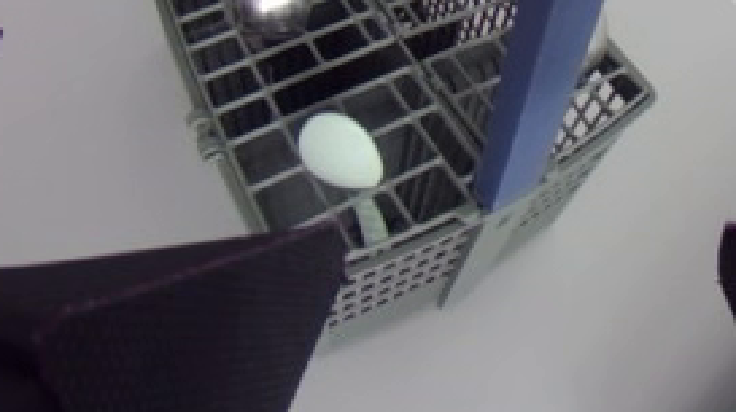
Give the 3D distance separating pixel (84, 319) and pixel (128, 235). 0.269 metres.
Give the 3D distance separating pixel (17, 184) and pixel (397, 98). 0.239 metres.
Give the 3D distance separating pixel (562, 76) and pixel (28, 165). 0.300 metres.
Is the distance from the camera to pixel (28, 165) greater than the distance to pixel (562, 76)? Answer yes or no. Yes.
What's the camera depth reading for pixel (128, 235)? 0.300 metres.
How much extra depth does pixel (17, 184) have over pixel (397, 98)? 0.108 metres.
